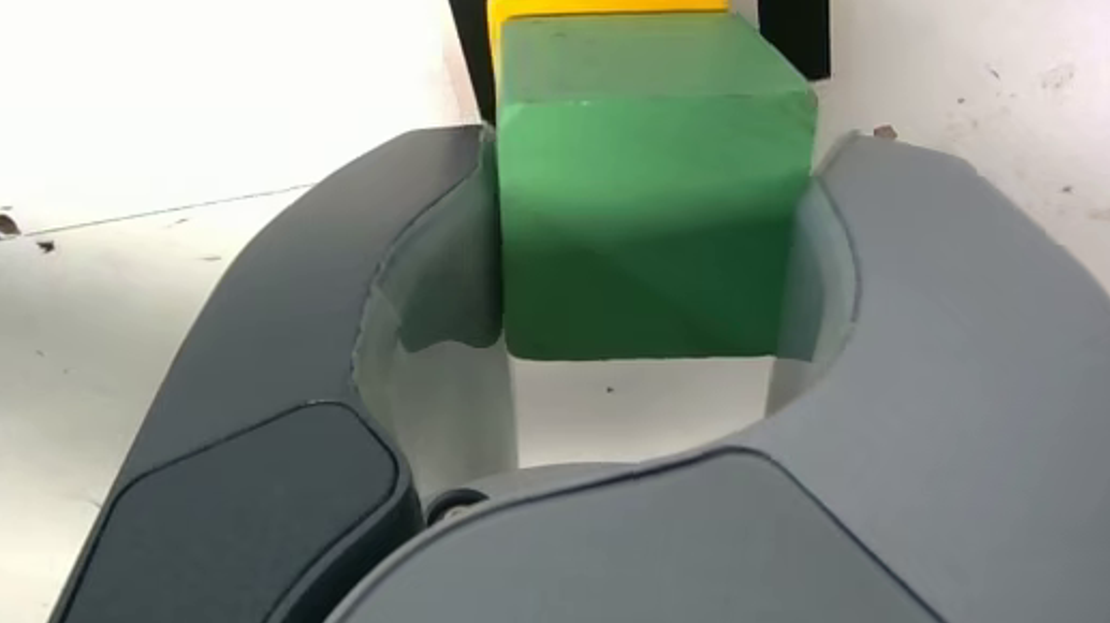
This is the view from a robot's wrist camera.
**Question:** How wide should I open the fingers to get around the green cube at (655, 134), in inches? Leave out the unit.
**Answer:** 1.4

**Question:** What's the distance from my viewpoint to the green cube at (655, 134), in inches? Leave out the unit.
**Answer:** 3.9

